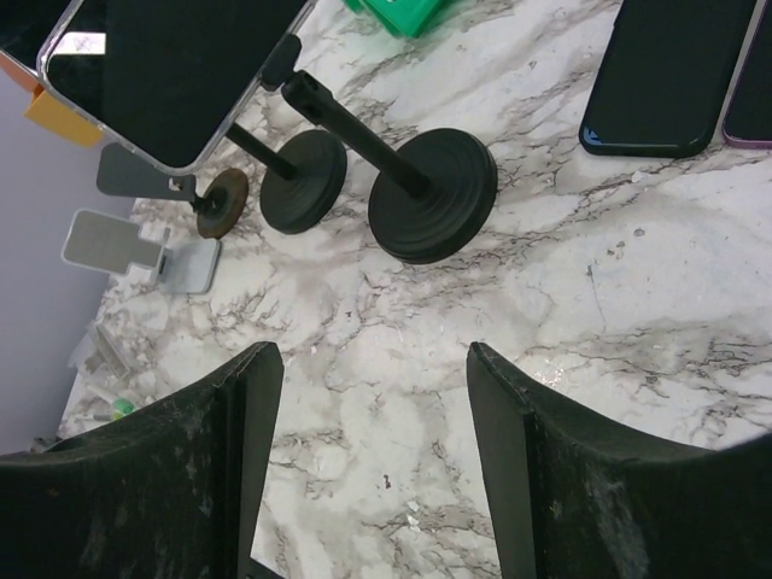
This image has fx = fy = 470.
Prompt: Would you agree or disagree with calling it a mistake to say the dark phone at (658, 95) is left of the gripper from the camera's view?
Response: agree

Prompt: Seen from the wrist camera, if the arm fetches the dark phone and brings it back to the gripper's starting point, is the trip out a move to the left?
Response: no

